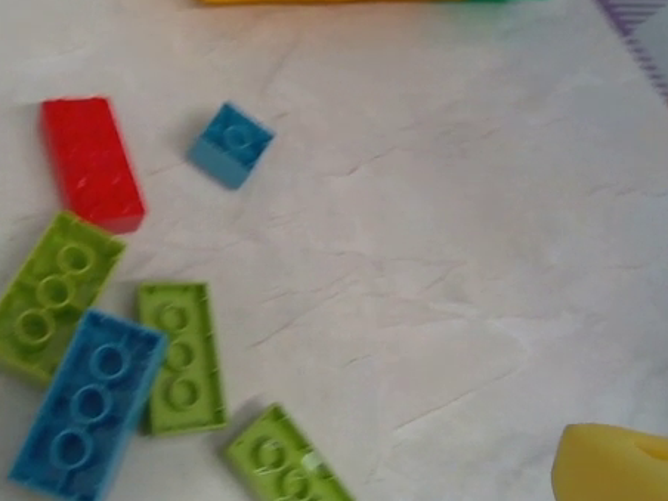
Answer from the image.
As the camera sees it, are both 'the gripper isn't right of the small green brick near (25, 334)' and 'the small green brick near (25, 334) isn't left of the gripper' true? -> no
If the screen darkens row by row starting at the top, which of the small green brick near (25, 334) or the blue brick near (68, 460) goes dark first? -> the small green brick
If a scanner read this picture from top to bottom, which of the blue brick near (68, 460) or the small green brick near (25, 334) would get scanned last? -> the blue brick
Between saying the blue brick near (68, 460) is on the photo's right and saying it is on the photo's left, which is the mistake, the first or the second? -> the first
